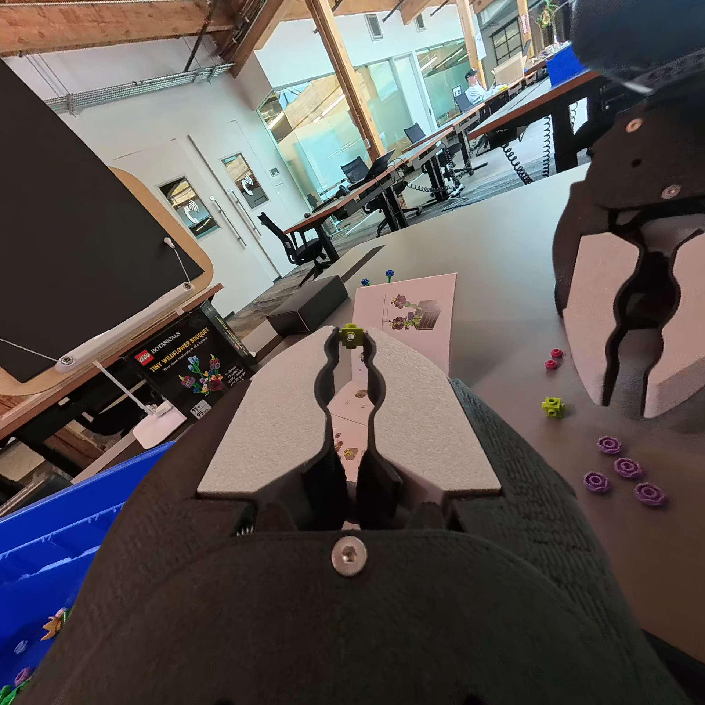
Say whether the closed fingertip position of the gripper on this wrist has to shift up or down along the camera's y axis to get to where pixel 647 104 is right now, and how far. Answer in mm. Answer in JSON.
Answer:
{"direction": "up", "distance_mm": 110}

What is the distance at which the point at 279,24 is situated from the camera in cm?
445.7

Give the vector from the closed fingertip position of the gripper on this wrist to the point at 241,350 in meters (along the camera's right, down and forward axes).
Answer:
(-0.179, 0.006, 0.334)

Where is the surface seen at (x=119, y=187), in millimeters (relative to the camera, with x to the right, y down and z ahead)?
(-379, -269, 481)

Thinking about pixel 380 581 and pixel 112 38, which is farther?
pixel 112 38

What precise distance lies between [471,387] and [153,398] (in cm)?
173.4

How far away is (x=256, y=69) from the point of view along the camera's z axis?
447.0 cm

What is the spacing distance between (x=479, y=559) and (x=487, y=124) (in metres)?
1.91

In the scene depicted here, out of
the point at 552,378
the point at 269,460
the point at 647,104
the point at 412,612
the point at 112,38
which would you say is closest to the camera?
the point at 412,612

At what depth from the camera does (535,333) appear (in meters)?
0.25

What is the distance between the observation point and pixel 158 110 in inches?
159.21

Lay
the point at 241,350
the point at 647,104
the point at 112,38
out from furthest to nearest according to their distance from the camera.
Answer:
the point at 112,38
the point at 241,350
the point at 647,104

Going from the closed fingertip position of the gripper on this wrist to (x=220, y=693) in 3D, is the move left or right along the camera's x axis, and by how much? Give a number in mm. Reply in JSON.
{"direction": "left", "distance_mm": 16}

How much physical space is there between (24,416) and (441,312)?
1.70 m

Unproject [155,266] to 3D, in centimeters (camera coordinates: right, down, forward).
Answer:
(-32.5, -14.1, 48.7)

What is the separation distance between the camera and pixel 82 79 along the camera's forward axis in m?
3.37

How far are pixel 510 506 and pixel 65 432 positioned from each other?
2.88 metres

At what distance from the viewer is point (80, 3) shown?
3041 millimetres

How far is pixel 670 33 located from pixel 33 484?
0.64m

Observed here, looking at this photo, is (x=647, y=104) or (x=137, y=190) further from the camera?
(x=137, y=190)

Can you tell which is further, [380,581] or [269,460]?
[269,460]

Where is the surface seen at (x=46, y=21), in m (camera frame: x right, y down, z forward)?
(-2.995, -3.247, 2.898)

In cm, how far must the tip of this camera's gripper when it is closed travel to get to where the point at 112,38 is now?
531.9

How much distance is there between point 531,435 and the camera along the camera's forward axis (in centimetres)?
18.4

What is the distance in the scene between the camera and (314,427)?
0.256ft

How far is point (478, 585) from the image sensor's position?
0.150 ft

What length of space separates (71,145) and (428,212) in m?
4.08
